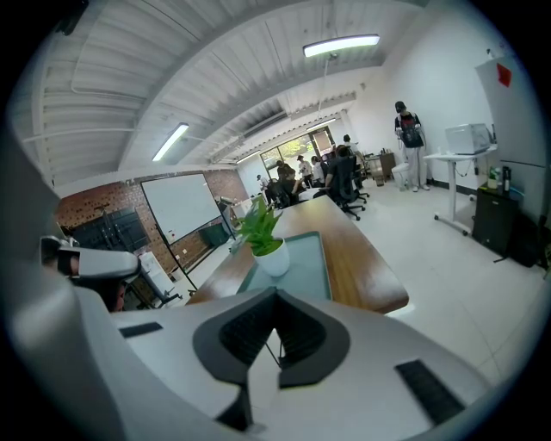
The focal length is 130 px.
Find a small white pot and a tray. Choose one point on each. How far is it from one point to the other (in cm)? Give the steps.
Small white pot: pixel (276, 262), depth ≈ 34.3 cm
Tray: pixel (306, 279), depth ≈ 31.4 cm
Offset across the image ≈ 8.7 cm
Depth offset = 34.3 - 31.4 = 2.9 cm
Distance = sqrt(offset across the image^2 + depth offset^2) = sqrt(8.7^2 + 2.9^2) = 9.2 cm
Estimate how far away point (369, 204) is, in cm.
229.0
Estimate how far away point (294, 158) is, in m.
4.910
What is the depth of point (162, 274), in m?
1.964
